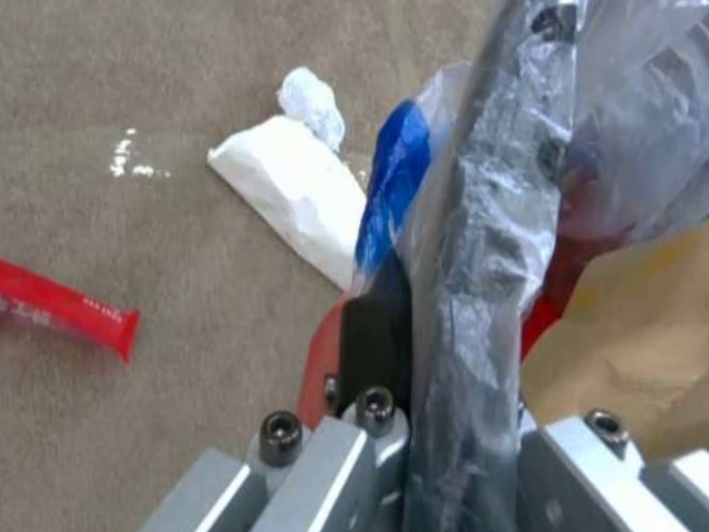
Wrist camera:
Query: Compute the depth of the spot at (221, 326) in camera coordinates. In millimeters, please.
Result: Approximately 469 millimetres
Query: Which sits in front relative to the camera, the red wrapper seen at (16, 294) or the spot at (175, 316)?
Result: The red wrapper seen at (16, 294)
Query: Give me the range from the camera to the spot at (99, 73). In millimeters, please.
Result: Approximately 492 millimetres
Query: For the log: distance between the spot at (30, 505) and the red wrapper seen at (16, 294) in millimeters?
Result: Approximately 121 millimetres
